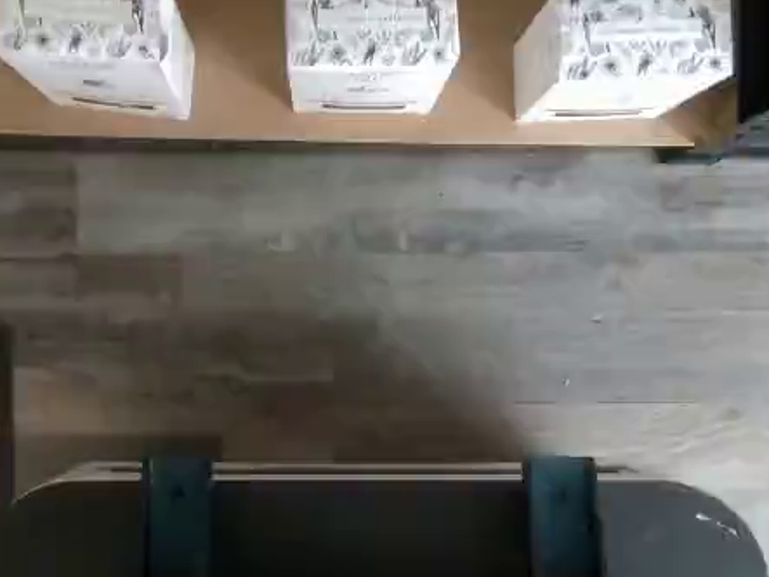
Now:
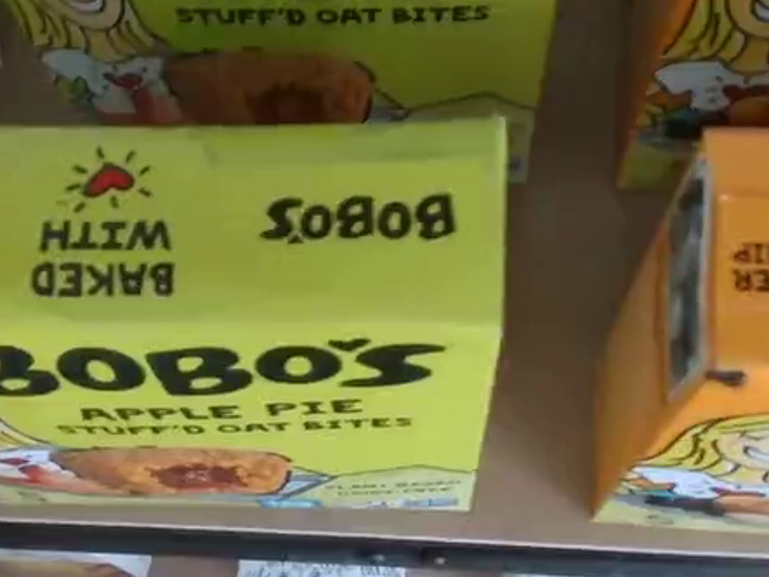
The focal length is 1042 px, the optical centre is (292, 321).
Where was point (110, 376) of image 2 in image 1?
out of view
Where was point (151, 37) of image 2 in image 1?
out of view
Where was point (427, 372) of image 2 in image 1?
out of view
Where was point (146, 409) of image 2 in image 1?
out of view
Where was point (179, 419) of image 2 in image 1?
out of view
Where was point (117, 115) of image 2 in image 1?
out of view
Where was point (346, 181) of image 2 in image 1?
out of view
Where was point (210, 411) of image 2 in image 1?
out of view
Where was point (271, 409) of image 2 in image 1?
out of view
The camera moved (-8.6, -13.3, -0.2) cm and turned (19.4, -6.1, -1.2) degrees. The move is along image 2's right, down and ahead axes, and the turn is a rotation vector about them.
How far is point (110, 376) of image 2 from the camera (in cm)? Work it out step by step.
In image 1: out of view, so can't triangulate
Depth ~ 22.2 cm
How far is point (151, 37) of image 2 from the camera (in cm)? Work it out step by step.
In image 1: out of view, so can't triangulate
Depth ~ 30.6 cm
